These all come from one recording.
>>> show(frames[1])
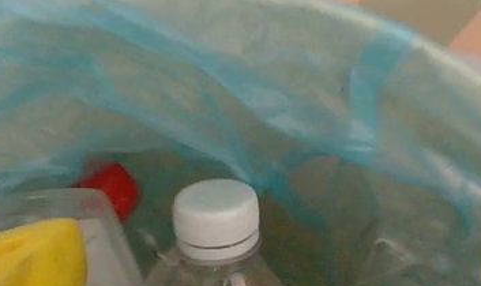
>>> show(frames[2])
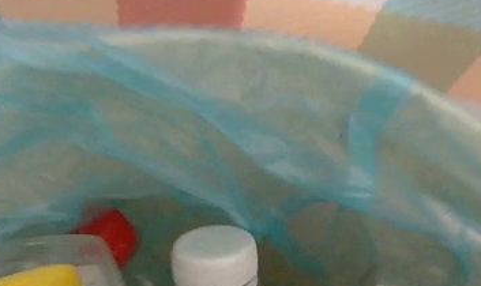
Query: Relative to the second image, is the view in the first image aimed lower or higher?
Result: Lower
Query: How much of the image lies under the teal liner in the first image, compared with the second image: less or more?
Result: More
